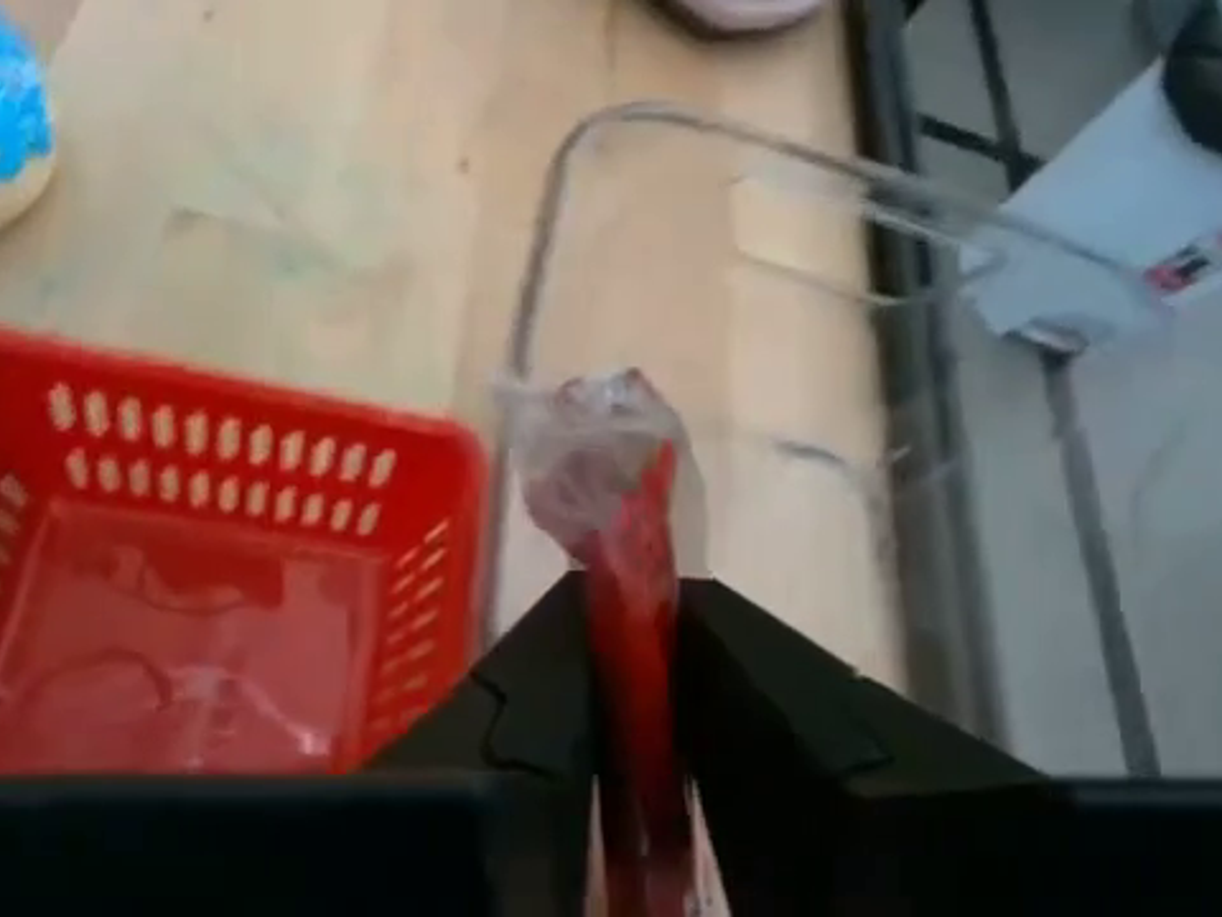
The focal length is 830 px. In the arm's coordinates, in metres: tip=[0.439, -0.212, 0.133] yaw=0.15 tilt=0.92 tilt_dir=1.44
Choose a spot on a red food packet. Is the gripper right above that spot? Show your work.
Red food packet: pixel (617, 548)
Spot straight below the gripper: (631, 603)
Gap right in the picture ~ -0.009 m
Gap up in the picture ~ 0.000 m
Picture right, in the arm's axes = (cos(yaw), sin(yaw)) = (cos(0.15), sin(0.15)) = (0.989, 0.149)
Picture up, in the arm's axes = (-sin(yaw), cos(yaw)) = (-0.149, 0.989)
Move = gap right * picture right + gap up * picture up = -0.009 * (0.989, 0.149) + 0.000 * (-0.149, 0.989) = (-0.009, -0.001) m
New position = tip + move = (0.439, -0.212) + (-0.009, -0.001) = (0.430, -0.213) m
Distance to move = sqrt((-0.009)**2 + (-0.001)**2) = 0.009 m
Lined up (within 0.02 m)? 0.009 < 0.02, so yes
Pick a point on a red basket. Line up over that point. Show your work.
Red basket: pixel (118, 485)
Spot straight below the gripper: (631, 603)
Gap right in the picture ~ -0.084 m
Gap up in the picture ~ 0.055 m
Picture right, in the arm's axes = (cos(yaw), sin(yaw)) = (cos(0.15), sin(0.15)) = (0.989, 0.149)
Picture up, in the arm's axes = (-sin(yaw), cos(yaw)) = (-0.149, 0.989)
Move = gap right * picture right + gap up * picture up = -0.084 * (0.989, 0.149) + 0.055 * (-0.149, 0.989) = (-0.091, 0.042) m
New position = tip + move = (0.439, -0.212) + (-0.091, 0.042) = (0.348, -0.170) m
Distance to move = sqrt((-0.091)**2 + 0.042**2) = 0.100 m
Already lined up (within 0.02 m)? 0.100 >= 0.02, so no
